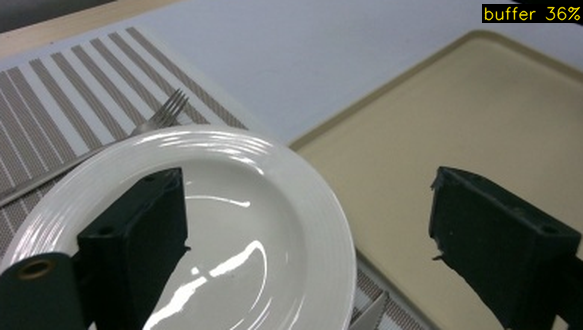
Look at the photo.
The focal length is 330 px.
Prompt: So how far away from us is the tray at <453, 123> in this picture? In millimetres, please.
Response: 340

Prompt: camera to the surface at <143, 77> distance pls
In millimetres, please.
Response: 355

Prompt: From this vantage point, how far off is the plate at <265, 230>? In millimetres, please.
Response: 241

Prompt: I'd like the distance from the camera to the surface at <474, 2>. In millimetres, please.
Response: 530

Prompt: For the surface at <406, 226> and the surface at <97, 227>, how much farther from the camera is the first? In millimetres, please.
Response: 197

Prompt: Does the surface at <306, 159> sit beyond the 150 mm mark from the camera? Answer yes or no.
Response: Yes

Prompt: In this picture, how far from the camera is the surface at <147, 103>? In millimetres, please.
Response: 331

